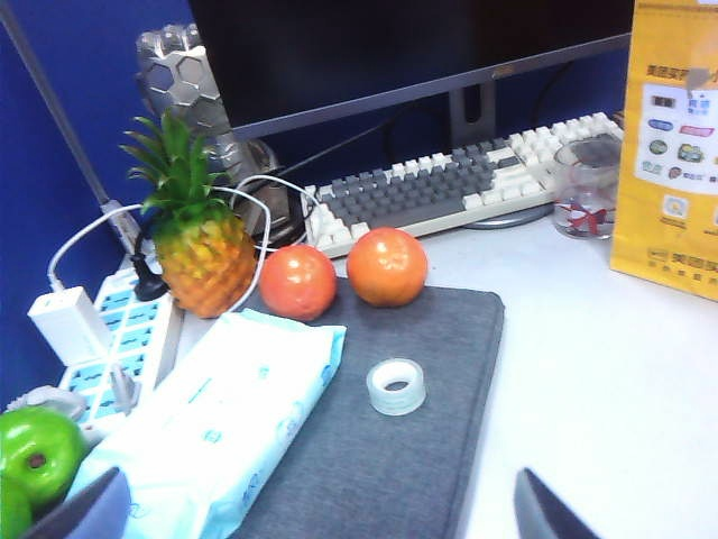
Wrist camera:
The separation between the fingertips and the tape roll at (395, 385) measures thirteen inches.
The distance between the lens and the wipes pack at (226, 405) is fifteen inches.
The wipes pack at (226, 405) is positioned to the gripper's left.
